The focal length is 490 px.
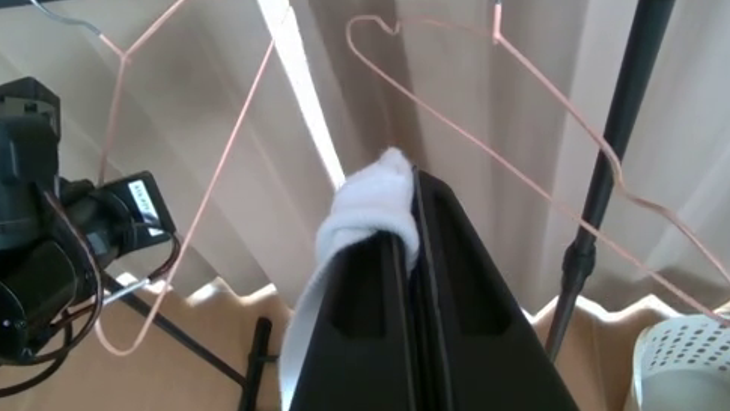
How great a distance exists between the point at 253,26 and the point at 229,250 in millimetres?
784

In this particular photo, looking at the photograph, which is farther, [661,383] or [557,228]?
[661,383]

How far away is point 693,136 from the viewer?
0.76 meters

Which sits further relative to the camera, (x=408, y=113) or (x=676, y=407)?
(x=676, y=407)

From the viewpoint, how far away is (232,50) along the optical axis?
2.302 feet

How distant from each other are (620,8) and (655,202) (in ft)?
1.55

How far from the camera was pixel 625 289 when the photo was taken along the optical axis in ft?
4.00

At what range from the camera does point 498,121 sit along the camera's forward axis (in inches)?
31.11

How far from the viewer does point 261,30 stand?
0.67 metres

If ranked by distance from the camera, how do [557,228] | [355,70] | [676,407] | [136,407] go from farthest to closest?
[136,407]
[676,407]
[557,228]
[355,70]

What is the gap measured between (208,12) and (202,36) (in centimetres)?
4.9

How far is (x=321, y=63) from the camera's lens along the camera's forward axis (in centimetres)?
71.2

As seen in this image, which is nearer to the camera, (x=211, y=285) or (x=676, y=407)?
(x=676, y=407)

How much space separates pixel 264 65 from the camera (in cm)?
72.0

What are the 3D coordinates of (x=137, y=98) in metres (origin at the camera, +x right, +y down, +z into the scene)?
(-0.374, -0.176, 0.807)

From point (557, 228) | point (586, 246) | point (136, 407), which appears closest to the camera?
point (586, 246)

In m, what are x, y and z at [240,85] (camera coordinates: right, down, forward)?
(-0.195, -0.186, 0.763)

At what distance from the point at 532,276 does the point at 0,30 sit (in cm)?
111.1

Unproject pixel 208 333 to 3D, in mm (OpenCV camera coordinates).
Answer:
(-499, 405, 1565)

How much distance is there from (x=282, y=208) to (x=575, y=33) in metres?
0.69

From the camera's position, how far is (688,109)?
723 millimetres

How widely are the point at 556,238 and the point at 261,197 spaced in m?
0.62

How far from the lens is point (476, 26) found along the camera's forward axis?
0.64 metres
